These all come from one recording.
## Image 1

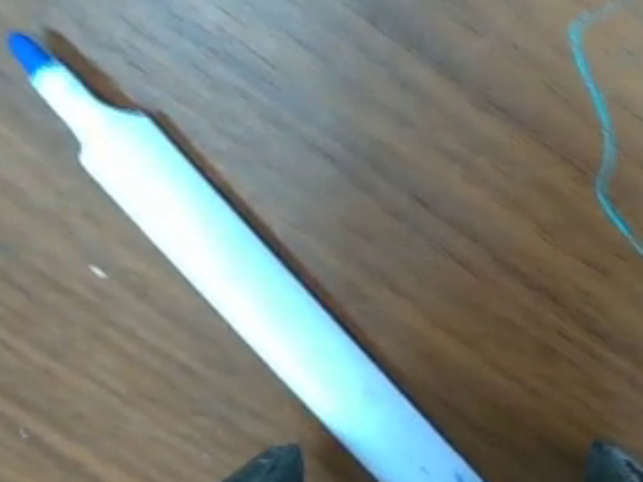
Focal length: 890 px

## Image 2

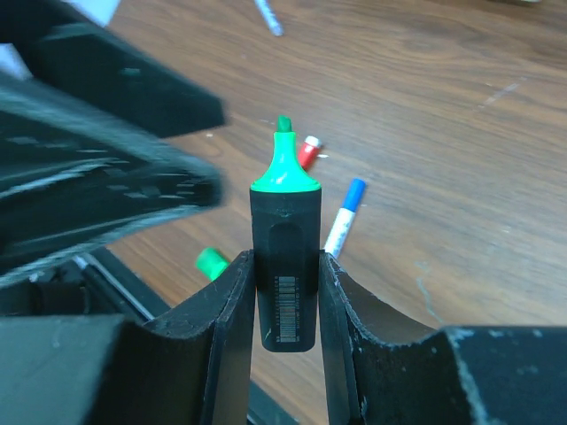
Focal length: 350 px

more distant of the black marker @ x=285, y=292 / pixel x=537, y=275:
pixel x=537, y=275
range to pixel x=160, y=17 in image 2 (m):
0.501
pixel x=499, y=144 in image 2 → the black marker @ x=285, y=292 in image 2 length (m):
0.245
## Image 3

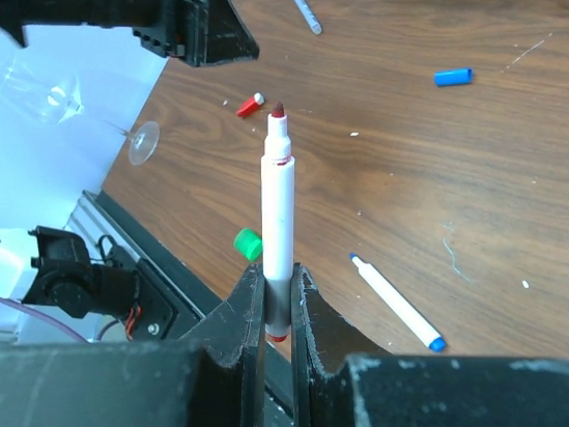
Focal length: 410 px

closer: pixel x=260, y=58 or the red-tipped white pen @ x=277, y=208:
red-tipped white pen @ x=277, y=208
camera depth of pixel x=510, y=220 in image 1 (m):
0.136
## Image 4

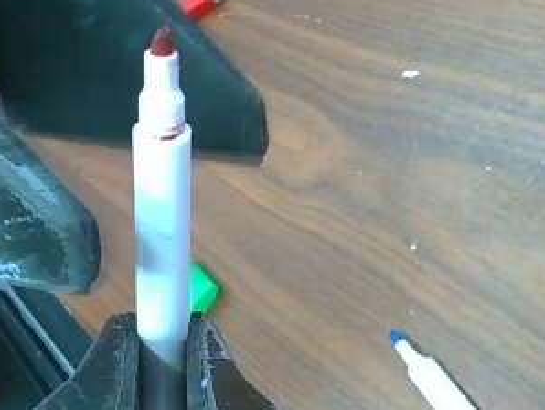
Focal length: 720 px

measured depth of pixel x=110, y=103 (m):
0.147
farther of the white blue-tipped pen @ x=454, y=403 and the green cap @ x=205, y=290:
green cap
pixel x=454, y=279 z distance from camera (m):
0.326
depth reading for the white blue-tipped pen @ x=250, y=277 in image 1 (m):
0.146
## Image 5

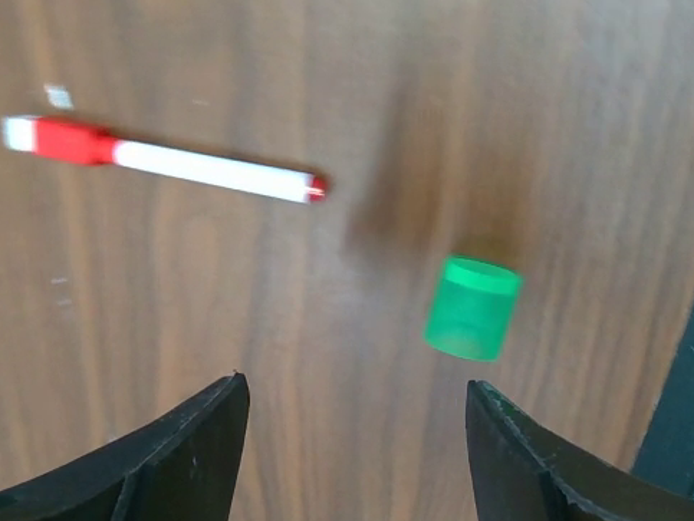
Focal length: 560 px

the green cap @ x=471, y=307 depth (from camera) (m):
0.179
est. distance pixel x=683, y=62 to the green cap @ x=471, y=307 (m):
0.093
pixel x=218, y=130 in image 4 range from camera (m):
0.135
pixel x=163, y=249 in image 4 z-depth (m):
0.115
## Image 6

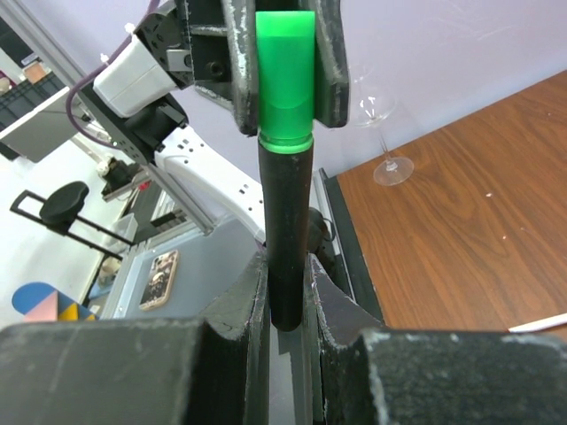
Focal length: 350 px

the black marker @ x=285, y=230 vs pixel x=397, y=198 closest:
black marker @ x=285, y=230
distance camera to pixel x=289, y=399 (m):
0.464
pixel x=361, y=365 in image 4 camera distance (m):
0.339
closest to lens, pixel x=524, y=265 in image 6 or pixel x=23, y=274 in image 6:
pixel x=524, y=265 in image 6
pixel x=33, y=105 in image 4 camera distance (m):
0.159
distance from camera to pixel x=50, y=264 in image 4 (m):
0.101
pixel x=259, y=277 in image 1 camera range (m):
0.146
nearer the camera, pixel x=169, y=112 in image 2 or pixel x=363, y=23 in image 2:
pixel x=169, y=112 in image 2
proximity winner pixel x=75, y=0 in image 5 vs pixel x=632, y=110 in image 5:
pixel x=632, y=110 in image 5
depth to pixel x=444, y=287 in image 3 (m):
0.320
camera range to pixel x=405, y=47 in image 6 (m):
0.641
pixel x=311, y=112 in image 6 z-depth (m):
0.093
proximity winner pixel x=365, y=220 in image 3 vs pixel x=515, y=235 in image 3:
pixel x=515, y=235 in image 3
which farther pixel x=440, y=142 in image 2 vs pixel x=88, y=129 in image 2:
pixel x=440, y=142 in image 2
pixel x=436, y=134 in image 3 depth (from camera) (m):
0.366
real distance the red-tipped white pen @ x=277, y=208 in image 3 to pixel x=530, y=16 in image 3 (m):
0.358
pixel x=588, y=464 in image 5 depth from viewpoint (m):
0.086
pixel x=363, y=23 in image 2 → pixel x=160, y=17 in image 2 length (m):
0.314
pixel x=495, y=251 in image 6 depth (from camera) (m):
0.475
